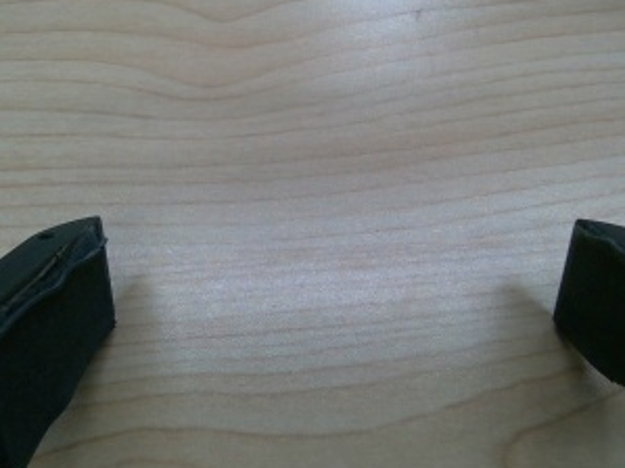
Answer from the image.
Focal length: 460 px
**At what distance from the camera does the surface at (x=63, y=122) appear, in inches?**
That's 4.5 inches.

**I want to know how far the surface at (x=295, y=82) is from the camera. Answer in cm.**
It's roughly 12.3 centimeters from the lens.

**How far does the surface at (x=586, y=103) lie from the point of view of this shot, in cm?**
Estimated at 12.6 centimeters.

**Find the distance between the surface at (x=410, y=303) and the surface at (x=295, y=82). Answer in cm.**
~6.6 centimeters

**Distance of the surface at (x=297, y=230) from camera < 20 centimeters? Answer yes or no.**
Yes.

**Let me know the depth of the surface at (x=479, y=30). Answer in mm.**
Roughly 134 millimeters from the viewpoint.

